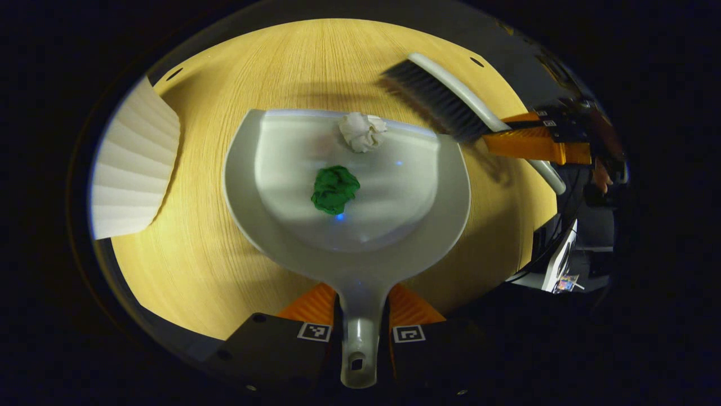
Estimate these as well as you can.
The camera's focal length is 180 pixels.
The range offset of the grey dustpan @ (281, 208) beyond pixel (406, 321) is 8.0 cm.
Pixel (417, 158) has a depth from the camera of 19.2 cm.
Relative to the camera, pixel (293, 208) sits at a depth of 16.0 cm.
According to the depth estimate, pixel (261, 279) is 16.1 cm from the camera.
